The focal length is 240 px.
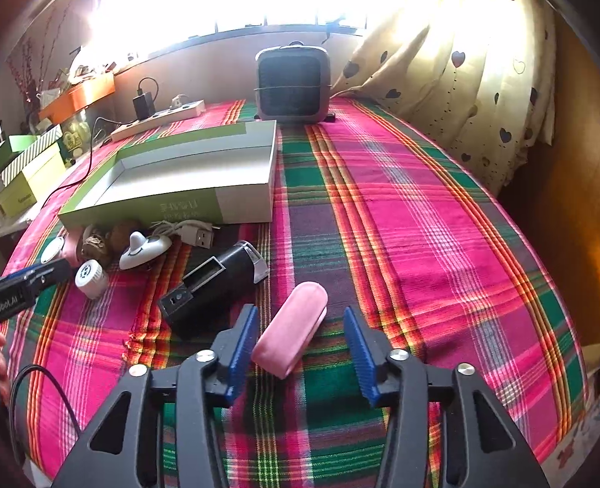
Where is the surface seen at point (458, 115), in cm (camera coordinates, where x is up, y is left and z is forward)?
(38.5, -46.8, 50.1)

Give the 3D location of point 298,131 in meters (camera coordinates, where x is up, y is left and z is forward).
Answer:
(0.167, 0.002, 0.321)

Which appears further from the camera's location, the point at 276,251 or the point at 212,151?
the point at 212,151

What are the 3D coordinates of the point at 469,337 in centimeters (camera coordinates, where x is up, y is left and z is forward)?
(-5.6, -10.5, 10.9)

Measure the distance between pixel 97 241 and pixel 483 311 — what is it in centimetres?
29.3

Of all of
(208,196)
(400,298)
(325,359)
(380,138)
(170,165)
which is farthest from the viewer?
(380,138)

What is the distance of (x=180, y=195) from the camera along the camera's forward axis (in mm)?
152

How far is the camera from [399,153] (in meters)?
0.278

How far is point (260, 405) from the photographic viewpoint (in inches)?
3.61

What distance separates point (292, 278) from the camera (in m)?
0.145

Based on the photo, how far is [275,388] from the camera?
98 millimetres

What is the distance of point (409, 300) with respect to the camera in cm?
13.1

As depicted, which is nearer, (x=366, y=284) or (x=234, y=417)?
(x=234, y=417)

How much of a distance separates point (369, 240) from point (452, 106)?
0.671 meters

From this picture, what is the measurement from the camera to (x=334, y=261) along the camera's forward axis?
0.154 meters

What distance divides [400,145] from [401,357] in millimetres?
310

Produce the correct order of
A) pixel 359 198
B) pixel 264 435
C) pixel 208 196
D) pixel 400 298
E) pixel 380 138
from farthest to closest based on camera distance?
pixel 380 138 → pixel 359 198 → pixel 208 196 → pixel 400 298 → pixel 264 435

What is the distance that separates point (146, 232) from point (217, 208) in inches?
2.80

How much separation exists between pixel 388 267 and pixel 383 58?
0.610m

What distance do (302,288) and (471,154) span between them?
825 millimetres

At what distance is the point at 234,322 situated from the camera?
125 millimetres

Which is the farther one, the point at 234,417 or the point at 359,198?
the point at 359,198

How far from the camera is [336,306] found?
131 mm
